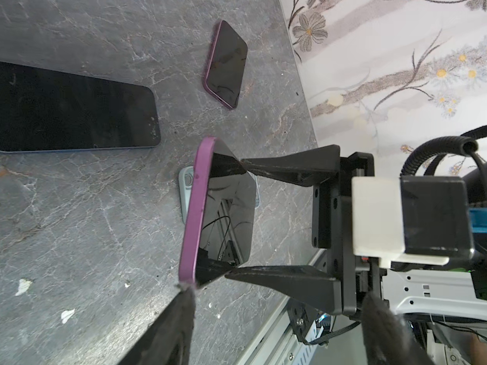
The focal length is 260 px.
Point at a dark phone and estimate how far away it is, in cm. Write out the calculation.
Pixel: (44, 110)
Edges: (67, 73), (68, 150)
Size in the image = sqrt((68 - 67)^2 + (150 - 73)^2) = 77 px
True size ≈ 6.9 cm
Depth = focal length * true size / size in the image = 260 * 6.9 / 77 = 23.3 cm
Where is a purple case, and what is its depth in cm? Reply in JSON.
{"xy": [204, 157], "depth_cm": 12.7}
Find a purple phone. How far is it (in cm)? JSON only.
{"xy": [222, 83], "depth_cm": 43.1}
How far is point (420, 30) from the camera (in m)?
0.634
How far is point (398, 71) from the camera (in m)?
0.673
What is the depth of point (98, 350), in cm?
23.0
